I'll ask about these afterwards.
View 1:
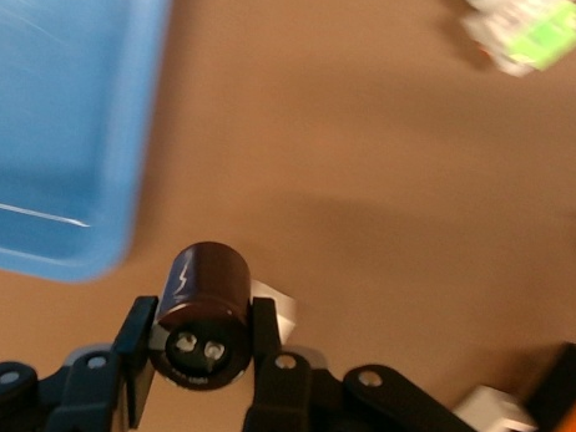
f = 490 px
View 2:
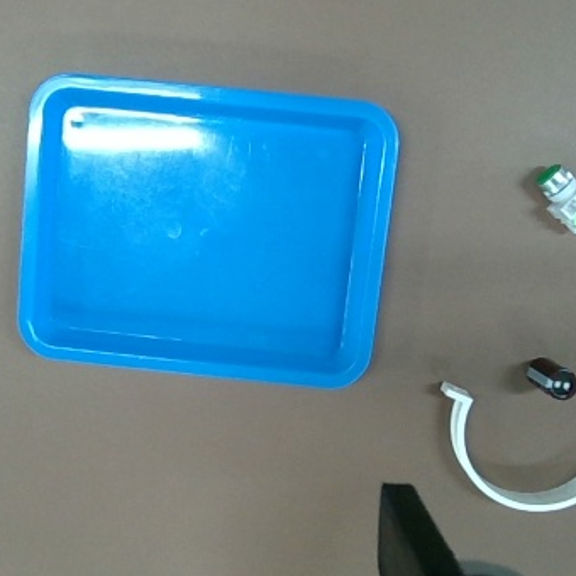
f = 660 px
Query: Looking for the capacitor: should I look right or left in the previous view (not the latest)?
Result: left
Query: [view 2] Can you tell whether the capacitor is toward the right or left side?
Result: right
